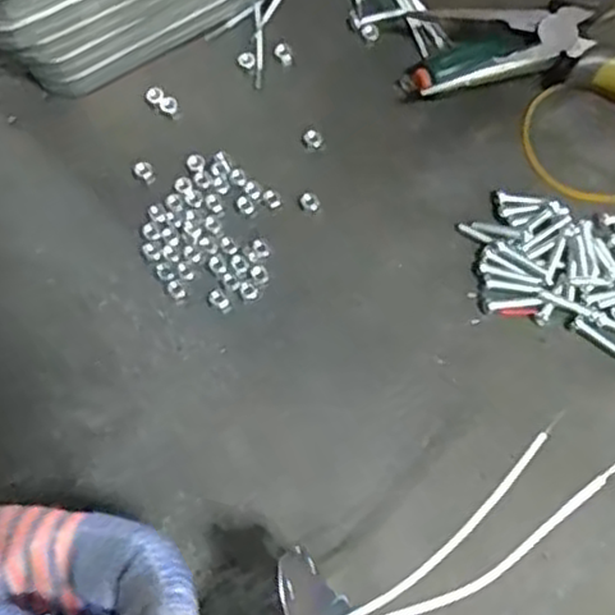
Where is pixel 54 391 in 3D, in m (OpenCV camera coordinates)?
(-0.089, 0.030, 0.285)

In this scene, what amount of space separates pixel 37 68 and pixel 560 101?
20.5 cm

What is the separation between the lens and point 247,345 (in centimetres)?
28.8

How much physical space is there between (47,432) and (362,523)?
0.113 metres

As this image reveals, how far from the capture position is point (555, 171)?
1.019ft

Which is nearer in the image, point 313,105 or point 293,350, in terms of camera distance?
point 293,350

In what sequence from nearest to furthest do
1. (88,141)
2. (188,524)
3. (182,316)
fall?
1. (188,524)
2. (182,316)
3. (88,141)

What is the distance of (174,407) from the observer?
0.924 ft

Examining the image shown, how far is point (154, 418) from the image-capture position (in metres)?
0.280

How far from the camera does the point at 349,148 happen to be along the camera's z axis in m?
0.317

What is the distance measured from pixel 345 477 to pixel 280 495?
0.91 inches

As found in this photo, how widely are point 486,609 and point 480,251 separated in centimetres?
12.7

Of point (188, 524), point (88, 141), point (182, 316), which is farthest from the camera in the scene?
point (88, 141)

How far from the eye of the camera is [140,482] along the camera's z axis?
0.272m

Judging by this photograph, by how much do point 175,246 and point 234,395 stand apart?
6.1 cm

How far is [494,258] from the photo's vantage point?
29.3 cm

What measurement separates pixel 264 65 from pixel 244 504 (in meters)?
0.176

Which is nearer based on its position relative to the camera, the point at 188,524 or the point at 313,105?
the point at 188,524

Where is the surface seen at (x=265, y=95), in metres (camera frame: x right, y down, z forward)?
(-0.017, -0.086, 0.330)

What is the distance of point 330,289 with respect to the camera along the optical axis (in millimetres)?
294

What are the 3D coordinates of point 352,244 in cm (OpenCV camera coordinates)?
(1.7, -2.4, 30.1)

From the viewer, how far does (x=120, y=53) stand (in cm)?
32.1

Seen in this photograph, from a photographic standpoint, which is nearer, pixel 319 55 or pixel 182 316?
pixel 182 316
